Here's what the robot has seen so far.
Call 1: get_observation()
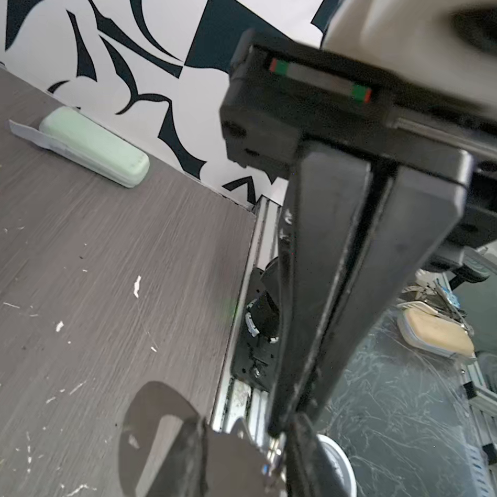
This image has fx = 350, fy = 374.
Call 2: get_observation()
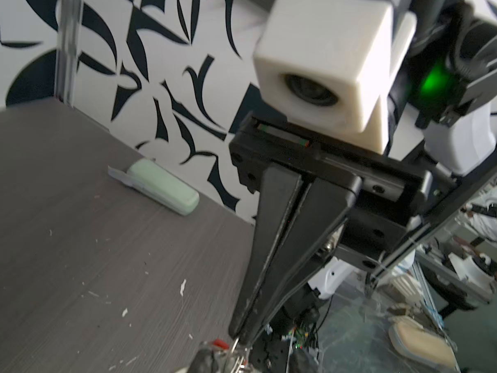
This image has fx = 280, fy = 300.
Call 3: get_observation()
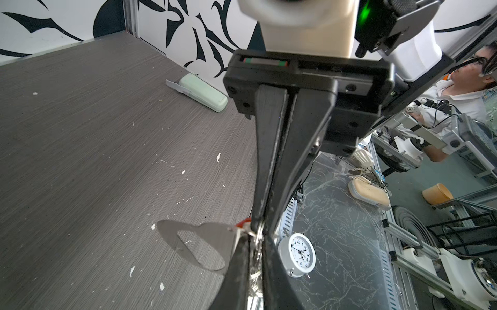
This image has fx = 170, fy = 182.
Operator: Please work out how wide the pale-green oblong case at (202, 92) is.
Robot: 73 mm
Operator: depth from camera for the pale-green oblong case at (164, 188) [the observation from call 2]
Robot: 642 mm
